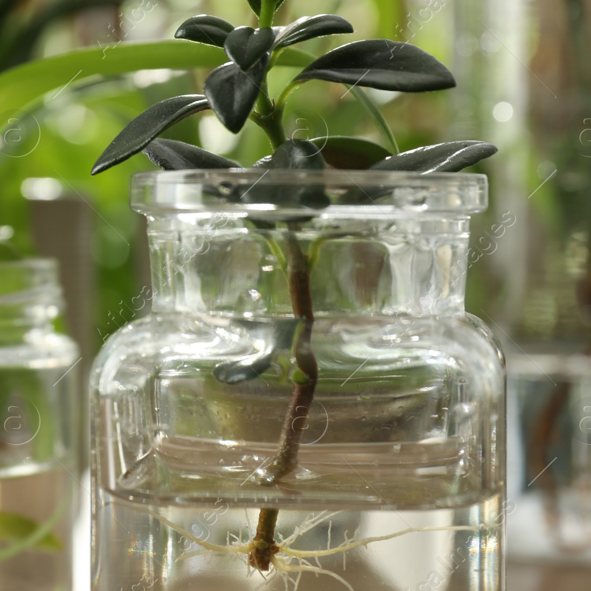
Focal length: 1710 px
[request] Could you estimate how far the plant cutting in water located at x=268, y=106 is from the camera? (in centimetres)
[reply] about 29 cm
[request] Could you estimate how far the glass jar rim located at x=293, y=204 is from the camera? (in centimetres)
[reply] about 28 cm
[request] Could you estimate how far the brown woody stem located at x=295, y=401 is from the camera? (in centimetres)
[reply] about 29 cm
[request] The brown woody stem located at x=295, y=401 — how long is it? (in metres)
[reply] about 0.06 m
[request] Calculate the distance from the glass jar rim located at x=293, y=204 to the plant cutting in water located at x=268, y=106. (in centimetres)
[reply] about 2 cm
